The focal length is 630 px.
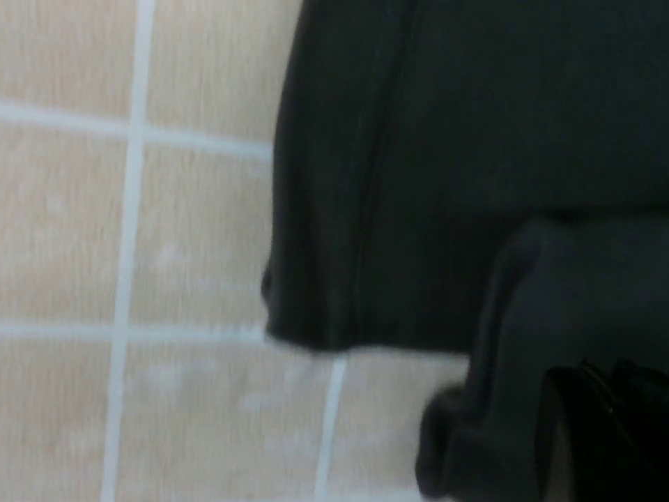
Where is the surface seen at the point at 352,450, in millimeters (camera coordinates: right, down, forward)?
(5, 51, 159)

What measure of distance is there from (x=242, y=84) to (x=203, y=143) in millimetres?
14

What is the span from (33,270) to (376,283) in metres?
0.07

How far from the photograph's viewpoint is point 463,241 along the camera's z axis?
0.14m

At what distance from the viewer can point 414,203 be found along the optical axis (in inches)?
5.40

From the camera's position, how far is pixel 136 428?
14.3cm

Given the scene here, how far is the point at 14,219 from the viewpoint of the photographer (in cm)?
12.1

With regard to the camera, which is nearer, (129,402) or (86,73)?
(86,73)

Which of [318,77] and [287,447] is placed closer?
[318,77]

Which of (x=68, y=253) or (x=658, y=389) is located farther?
(x=68, y=253)

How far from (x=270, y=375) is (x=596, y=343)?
0.08 metres

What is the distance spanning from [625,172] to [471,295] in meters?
0.05

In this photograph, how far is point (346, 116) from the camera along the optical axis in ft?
0.41

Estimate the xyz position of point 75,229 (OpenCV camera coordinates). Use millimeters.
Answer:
(-50, -4, 124)

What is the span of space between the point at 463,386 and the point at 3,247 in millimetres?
107

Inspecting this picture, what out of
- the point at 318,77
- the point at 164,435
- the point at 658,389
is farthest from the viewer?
the point at 164,435

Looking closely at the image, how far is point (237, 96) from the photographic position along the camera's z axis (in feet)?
0.40

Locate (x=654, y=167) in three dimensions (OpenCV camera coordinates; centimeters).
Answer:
(7.5, -2.0, 14.5)

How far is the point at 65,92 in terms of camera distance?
0.376 ft

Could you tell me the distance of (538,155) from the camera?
0.14 m

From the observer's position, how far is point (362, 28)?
121 mm

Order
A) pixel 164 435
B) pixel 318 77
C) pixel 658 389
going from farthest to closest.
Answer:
pixel 164 435
pixel 318 77
pixel 658 389

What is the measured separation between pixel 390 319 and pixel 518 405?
0.132 ft
